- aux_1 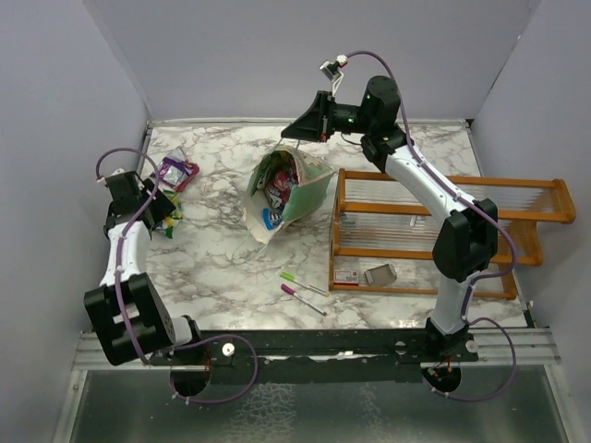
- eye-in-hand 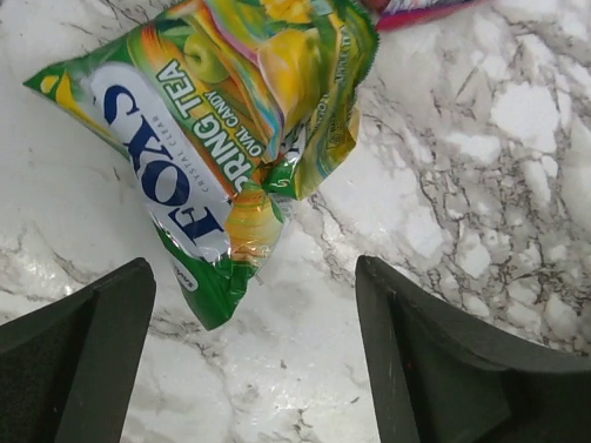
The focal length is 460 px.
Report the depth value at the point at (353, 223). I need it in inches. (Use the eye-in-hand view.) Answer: Looks like 10.6 inches.
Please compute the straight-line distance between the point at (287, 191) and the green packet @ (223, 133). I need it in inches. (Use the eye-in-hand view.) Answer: Best guess: 1.7 inches.
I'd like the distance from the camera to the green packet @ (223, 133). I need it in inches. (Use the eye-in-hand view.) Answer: Its depth is about 7.4 inches.
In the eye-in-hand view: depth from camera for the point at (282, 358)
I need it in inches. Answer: Depth: 10.5 inches.
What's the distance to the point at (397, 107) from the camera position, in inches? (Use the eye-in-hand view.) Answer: Estimated at 10.5 inches.
